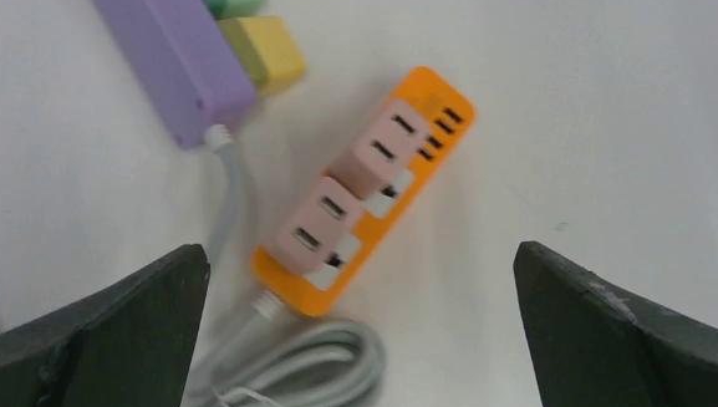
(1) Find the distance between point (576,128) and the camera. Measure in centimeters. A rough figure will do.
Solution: about 37 cm
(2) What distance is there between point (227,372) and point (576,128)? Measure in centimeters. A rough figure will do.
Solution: about 27 cm
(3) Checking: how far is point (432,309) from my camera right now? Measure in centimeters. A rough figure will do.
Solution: about 32 cm
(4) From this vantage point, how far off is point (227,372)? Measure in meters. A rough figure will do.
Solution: about 0.27 m
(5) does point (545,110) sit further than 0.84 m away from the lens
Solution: no
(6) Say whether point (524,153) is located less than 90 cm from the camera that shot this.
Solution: yes
